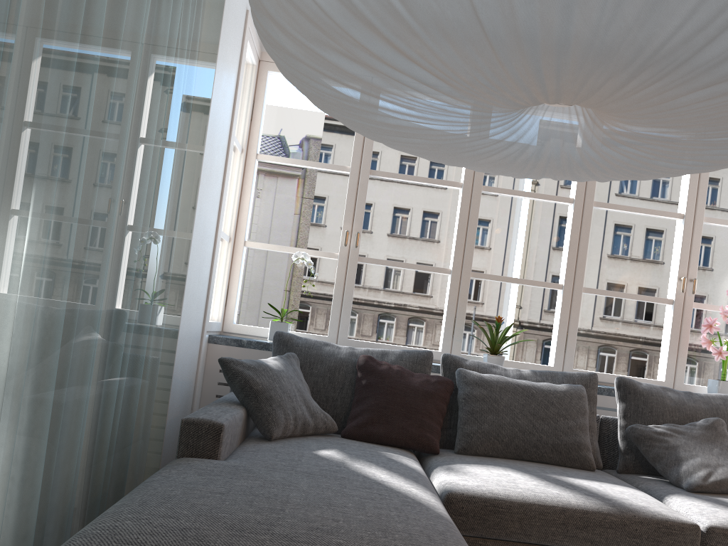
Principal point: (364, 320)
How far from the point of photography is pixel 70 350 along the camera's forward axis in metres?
1.71

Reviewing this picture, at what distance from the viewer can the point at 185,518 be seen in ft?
4.92

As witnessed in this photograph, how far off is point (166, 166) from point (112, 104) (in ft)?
1.79

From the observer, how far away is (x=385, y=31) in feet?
3.77

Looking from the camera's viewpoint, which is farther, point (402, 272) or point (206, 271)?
point (402, 272)

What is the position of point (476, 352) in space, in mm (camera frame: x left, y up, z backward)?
(-10126, -2875, -56497)

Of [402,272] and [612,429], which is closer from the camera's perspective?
[612,429]

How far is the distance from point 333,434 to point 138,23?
1.87 m

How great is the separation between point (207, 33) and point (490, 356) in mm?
2185

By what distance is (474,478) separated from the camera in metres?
2.44

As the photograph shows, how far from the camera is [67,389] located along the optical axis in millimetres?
1727

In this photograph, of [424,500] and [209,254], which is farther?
[209,254]

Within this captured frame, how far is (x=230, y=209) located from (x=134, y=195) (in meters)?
15.6

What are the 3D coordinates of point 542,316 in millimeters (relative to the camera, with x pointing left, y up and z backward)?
(-14951, 357, -52570)

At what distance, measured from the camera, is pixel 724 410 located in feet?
10.4

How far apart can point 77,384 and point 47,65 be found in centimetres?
85

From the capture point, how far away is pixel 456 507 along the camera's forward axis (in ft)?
7.38

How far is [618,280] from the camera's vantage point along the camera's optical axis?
50.3 m

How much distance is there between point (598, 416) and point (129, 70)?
268cm

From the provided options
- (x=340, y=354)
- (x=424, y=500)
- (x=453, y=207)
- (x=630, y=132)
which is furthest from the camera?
(x=453, y=207)

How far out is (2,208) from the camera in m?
1.29

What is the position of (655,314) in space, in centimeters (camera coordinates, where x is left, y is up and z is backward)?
(-2267, 44, -4884)

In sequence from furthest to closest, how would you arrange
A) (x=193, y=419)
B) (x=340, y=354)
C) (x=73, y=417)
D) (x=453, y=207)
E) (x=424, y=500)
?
(x=453, y=207)
(x=340, y=354)
(x=193, y=419)
(x=424, y=500)
(x=73, y=417)
